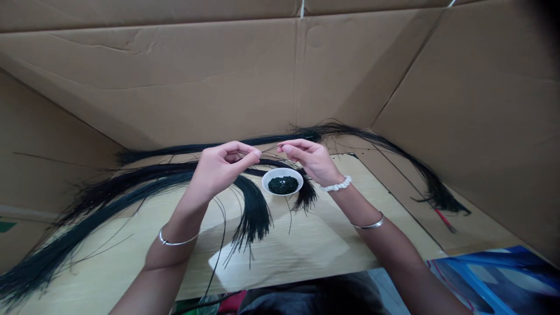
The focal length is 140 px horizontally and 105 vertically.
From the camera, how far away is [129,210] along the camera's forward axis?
0.39m

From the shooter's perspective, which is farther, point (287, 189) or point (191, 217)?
point (287, 189)

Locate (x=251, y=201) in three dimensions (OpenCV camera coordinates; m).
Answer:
(-0.076, 0.162, 0.389)

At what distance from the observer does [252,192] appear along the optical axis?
411mm

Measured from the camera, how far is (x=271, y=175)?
0.43 m

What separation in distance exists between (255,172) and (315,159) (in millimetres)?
305

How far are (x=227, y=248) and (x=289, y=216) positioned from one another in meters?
0.17

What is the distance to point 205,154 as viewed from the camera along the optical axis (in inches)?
7.11

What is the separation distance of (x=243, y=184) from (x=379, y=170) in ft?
1.50

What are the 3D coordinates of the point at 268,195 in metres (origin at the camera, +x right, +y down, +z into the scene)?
(-0.029, 0.146, 0.410)

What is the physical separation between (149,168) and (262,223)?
481 mm

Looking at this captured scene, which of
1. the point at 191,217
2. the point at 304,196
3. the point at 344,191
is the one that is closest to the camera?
the point at 191,217

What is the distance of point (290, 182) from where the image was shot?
42.7 cm

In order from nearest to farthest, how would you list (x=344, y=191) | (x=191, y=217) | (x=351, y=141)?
(x=191, y=217)
(x=344, y=191)
(x=351, y=141)

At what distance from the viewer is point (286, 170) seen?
44.1cm

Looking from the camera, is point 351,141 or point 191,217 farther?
point 351,141

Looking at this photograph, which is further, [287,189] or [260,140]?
[260,140]

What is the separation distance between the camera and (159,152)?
1.891 feet

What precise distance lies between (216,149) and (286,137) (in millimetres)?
449

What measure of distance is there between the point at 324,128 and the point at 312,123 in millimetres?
69

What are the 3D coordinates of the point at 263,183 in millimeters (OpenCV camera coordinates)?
(-43, 94, 391)

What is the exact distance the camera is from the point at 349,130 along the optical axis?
63.1 cm

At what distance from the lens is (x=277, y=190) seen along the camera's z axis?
40.7 centimetres
